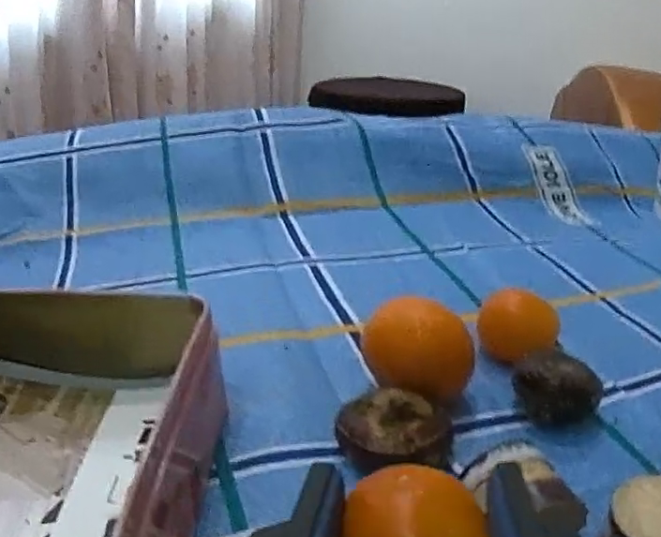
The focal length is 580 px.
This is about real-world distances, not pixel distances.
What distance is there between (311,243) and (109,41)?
126.9 centimetres

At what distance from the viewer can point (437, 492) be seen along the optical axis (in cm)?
11.1

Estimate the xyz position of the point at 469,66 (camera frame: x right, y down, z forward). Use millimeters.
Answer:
(595, -926, 2423)

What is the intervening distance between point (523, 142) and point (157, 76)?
4.714 ft

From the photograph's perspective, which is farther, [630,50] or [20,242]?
[630,50]

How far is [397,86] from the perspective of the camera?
222.8cm

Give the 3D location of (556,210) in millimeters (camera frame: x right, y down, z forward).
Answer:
(187, -52, 453)

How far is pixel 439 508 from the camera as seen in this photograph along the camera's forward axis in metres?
0.108

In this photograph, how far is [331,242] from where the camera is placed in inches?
14.86

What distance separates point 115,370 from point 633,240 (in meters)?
0.384

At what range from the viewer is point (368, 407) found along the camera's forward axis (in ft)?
0.661

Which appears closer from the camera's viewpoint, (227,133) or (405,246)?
(405,246)

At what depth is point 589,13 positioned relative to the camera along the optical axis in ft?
7.123

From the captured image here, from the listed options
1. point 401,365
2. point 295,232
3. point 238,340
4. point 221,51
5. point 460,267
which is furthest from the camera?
point 221,51

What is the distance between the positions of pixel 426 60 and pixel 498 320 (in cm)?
244.3

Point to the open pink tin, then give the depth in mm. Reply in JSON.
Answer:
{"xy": [170, 436], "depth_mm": 159}

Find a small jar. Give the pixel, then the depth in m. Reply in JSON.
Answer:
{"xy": [653, 529], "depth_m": 0.135}

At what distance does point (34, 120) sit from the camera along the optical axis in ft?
3.955

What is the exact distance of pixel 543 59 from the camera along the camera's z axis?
7.604 ft
